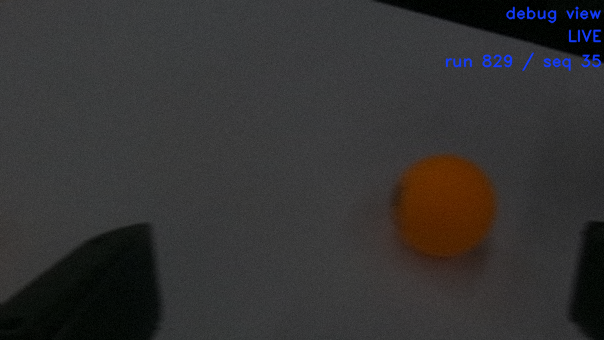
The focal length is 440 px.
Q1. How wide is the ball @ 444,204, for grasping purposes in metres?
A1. 0.037 metres

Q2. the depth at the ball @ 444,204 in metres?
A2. 0.157 metres

